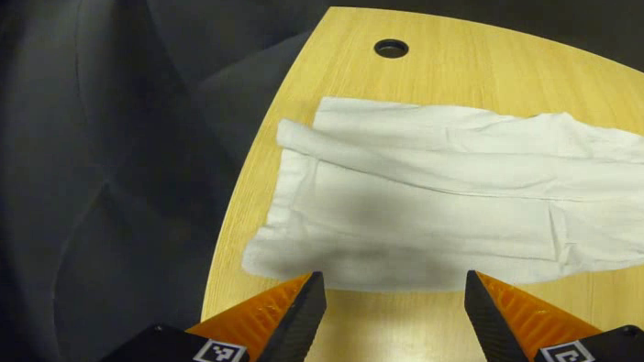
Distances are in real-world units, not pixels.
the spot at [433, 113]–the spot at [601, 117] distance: 296 millimetres
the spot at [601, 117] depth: 288 millimetres
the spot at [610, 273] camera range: 190 millimetres
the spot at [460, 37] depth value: 409 millimetres
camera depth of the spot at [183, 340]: 81 millimetres
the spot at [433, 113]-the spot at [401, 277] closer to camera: the spot at [401, 277]
